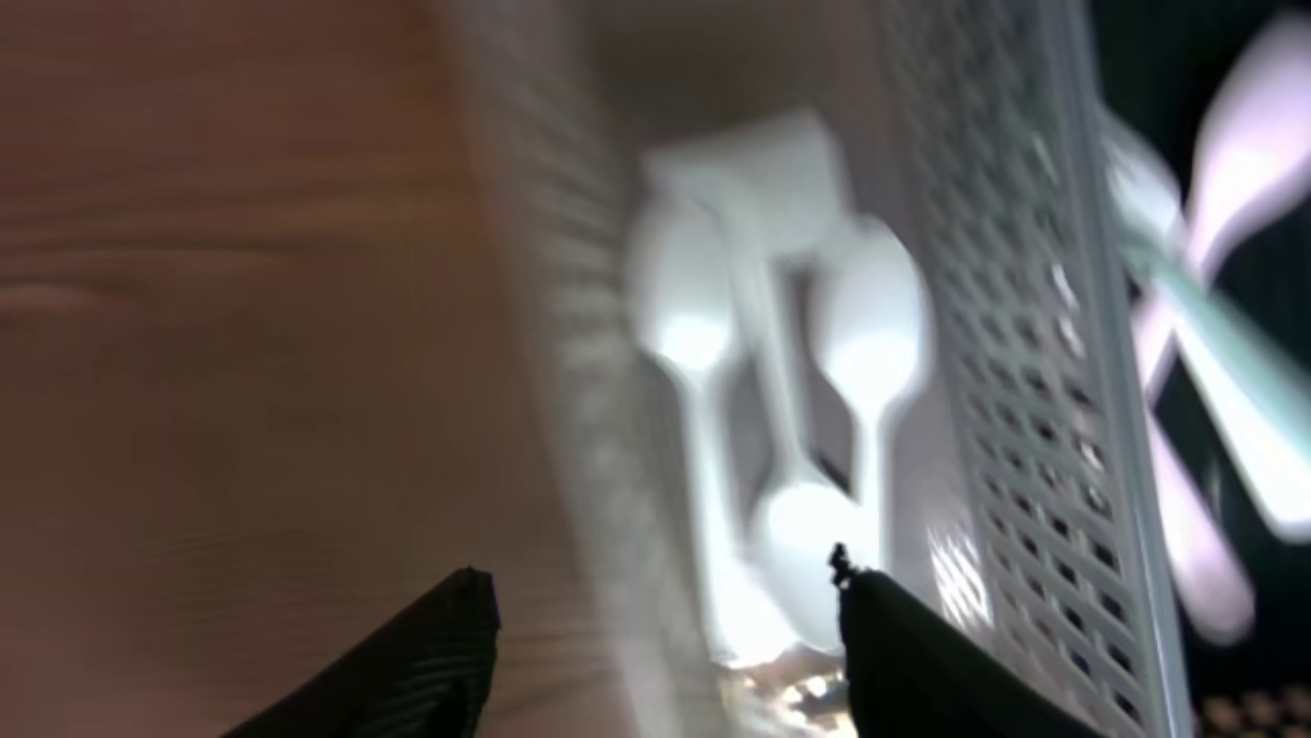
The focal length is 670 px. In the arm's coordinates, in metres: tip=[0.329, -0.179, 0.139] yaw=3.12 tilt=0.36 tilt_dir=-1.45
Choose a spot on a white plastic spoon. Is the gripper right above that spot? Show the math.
White plastic spoon: at (681, 290)
Where the gripper would land: (682, 422)
Offset right in the image ≈ 0.000 m
Offset up in the image ≈ 0.048 m
Image right, in the arm's axes = (cos(yaw), sin(yaw)) = (cos(3.12), sin(3.12)) = (-1.000, 0.022)
Image up, in the arm's axes = (-sin(yaw), cos(yaw)) = (-0.022, -1.000)
Move = offset right × image right + offset up × image up = 0.000 × (-1.000, 0.022) + 0.048 × (-0.022, -1.000) = (-0.001, -0.048) m
Goal = tip + move = (0.329, -0.179) + (-0.001, -0.048) = (0.328, -0.227) m
Distance to move = √((-0.001)² + (-0.048)²) = 0.048 m
Lined up (within 0.02 m)? 0.048 ≥ 0.02, so no
